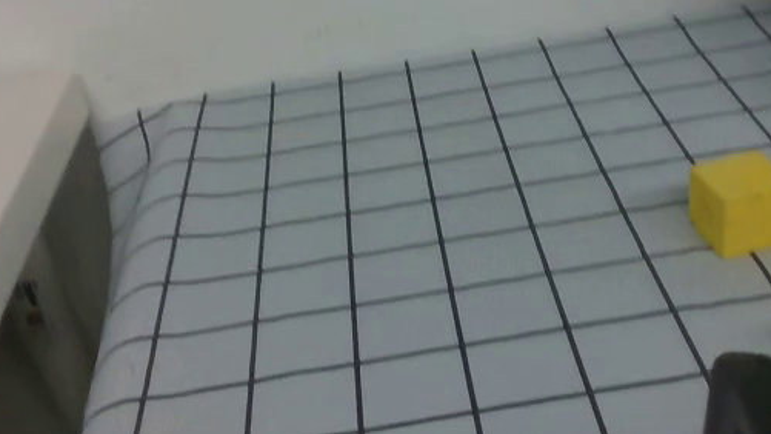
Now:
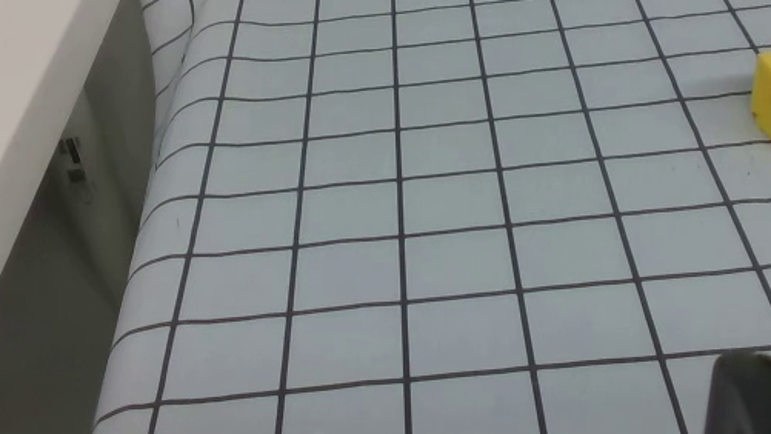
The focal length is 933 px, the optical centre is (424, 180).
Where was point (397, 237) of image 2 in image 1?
[353, 365]
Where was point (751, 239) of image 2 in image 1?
[698, 344]
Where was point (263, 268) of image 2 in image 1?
[219, 406]
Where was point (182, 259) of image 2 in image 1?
[136, 402]
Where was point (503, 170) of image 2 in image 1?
[455, 290]
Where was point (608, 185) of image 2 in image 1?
[557, 299]
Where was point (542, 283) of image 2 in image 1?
[497, 402]
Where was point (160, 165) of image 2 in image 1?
[115, 306]
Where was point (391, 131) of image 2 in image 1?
[344, 258]
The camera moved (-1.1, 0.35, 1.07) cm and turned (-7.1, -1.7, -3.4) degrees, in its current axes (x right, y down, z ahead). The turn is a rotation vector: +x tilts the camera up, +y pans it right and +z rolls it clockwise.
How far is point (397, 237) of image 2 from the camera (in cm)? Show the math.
In image 1: (353, 365)
Lens distortion: small
Corrected for the turn = (353, 365) rotated by (7.1, 1.7, 3.4) degrees = (374, 243)
Parallax in x = 374 − 397 = -23 px
Pixels from centre = 374 − 424 = -50 px
Depth = (focal length × move right − pixels from centre × move ahead) ÷ parallax = (933 × (-1.1) − (-50) × 1.07) ÷ (-23) = (-1026.3 − (-53.5)) ÷ (-23) = -972.8 ÷ (-23) = 42.3 cm
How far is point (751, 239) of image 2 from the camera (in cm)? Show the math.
In image 1: (698, 344)
Lens distortion: small
Corrected for the turn = (698, 344) rotated by (7.1, 1.7, 3.4) degrees = (717, 244)
Parallax in x = 717 − 751 = -34 px
Pixels from centre = 717 − 424 = 293 px
Depth = (focal length × move right − pixels from centre × move ahead) ÷ parallax = (933 × (-1.1) − 293 × 1.07) ÷ (-34) = (-1026.3 − 313.51) ÷ (-34) = -1339.81 ÷ (-34) = 39.4 cm
